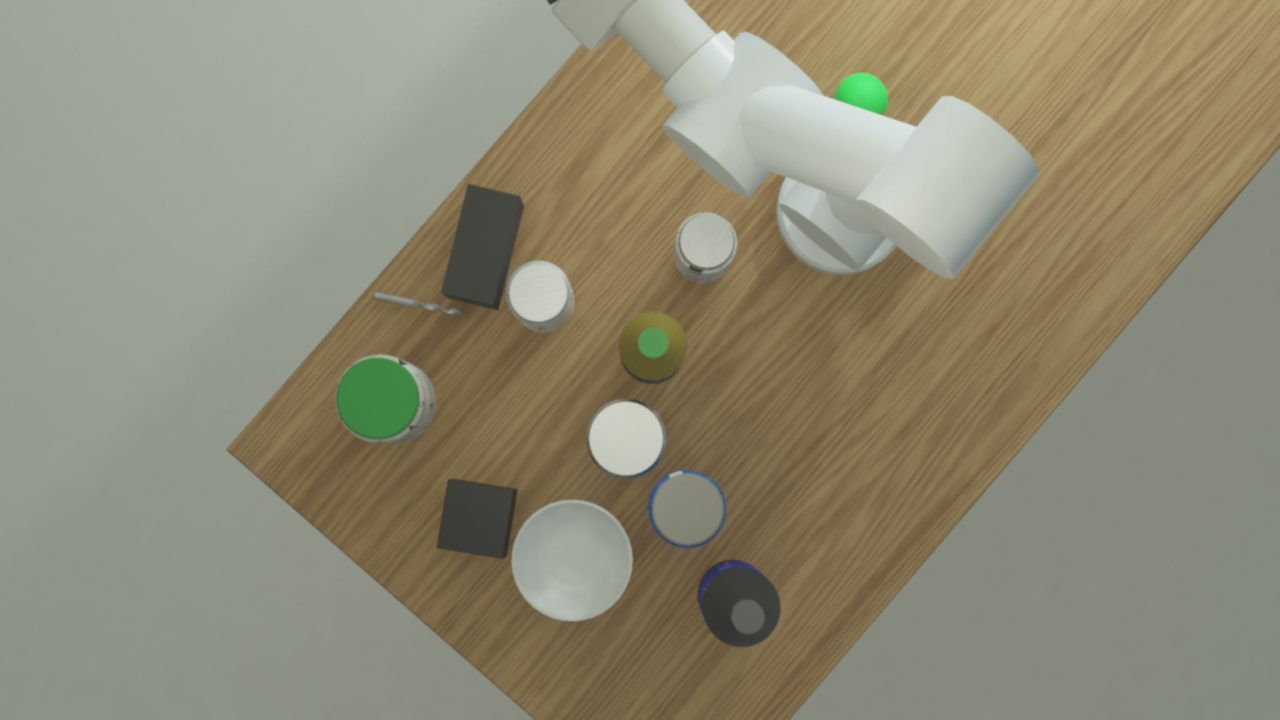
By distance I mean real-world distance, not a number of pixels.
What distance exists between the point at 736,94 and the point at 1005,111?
1.496 feet

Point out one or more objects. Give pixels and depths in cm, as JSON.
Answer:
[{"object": "jar", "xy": [704, 247], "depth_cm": 201.5}, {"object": "bottle", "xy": [738, 603], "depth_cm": 183.6}]

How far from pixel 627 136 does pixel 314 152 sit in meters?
0.767

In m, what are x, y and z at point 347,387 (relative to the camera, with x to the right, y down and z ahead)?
(-0.292, 0.027, 1.992)

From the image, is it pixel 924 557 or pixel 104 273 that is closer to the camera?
pixel 924 557

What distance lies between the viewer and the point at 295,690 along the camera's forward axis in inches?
108.01

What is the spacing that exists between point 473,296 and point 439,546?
26.1 cm

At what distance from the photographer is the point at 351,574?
9.027ft

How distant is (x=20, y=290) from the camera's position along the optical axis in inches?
109.10

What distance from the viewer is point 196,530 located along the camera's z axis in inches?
108.45

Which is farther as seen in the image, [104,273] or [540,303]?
[104,273]

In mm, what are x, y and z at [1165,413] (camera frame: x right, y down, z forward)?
(728, 74, 2763)

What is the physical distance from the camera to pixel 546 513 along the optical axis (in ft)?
6.923

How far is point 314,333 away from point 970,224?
1.337 metres

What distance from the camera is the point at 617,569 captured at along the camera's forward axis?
2.116 m

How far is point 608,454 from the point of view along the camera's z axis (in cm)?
210.3

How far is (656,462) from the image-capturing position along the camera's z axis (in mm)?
2105

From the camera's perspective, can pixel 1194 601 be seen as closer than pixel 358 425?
No
